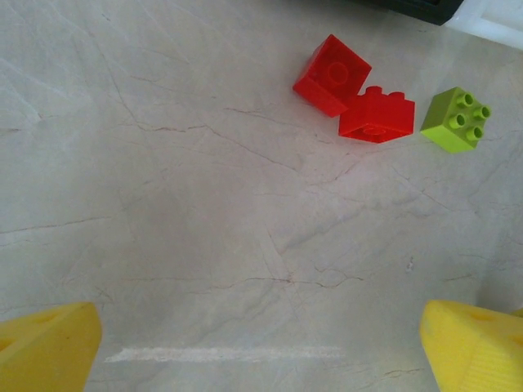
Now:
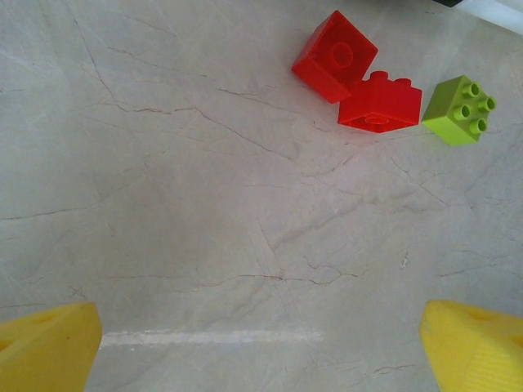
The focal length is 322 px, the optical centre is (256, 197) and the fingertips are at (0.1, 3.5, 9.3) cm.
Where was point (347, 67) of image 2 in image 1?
[343, 84]
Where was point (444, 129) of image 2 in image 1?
[441, 137]
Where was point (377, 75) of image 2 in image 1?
[372, 90]
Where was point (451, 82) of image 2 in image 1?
[446, 94]
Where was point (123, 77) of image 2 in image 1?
[143, 101]
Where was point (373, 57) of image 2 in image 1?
[367, 74]
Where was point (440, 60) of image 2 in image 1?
[436, 74]
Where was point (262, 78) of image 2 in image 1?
[266, 97]
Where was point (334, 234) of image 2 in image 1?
[339, 239]
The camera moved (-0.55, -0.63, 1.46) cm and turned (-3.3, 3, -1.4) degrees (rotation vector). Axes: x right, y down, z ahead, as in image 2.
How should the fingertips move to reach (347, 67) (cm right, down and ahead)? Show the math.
In image 1: (343, 84)
Lens distortion: small
With the camera's turn undone = (343, 84) rotated by (3.3, -3, 1.4) degrees = (330, 66)
Shift in x = 330 - 347 = -17 px
Pixels from centre = 330 - 256 = 74 px
Depth = (focal length * move right - pixels from centre * move ahead) / shift = (322 * (-0.55) - 74 * 1.46) / (-17) = (-177.1 - 108.04) / (-17) = -285.14 / (-17) = 16.8 cm
Right of the camera = (x - centre x) * depth / focal length = (347 - 256) * 16.8 / 322 = 4.7 cm
Down from the camera = (y - centre y) * depth / focal length = (67 - 197) * 16.8 / 322 = -6.8 cm
From the fingertips = (right, down, depth) - fingertips = (4.7, -6.8, 16.8) - (0.1, 3.5, 9.3) = (4.6, -10.3, 7.5) cm
Is that point where the fingertips would close? no
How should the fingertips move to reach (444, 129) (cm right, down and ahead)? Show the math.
In image 1: (441, 137)
Lens distortion: small
With the camera's turn undone = (441, 137) rotated by (3.3, -3, 1.4) degrees = (423, 124)
Shift in x = 423 - 444 = -21 px
Pixels from centre = 423 - 256 = 167 px
Depth = (focal length * move right - pixels from centre * move ahead) / shift = (322 * (-0.55) - 167 * 1.46) / (-21) = (-177.1 - 243.82) / (-21) = -420.92 / (-21) = 20.0 cm
Right of the camera = (x - centre x) * depth / focal length = (444 - 256) * 20.0 / 322 = 11.7 cm
Down from the camera = (y - centre y) * depth / focal length = (129 - 197) * 20.0 / 322 = -4.2 cm
From the fingertips = (right, down, depth) - fingertips = (11.7, -4.2, 20.0) - (0.1, 3.5, 9.3) = (11.6, -7.7, 10.7) cm
Is that point where the fingertips would close? no
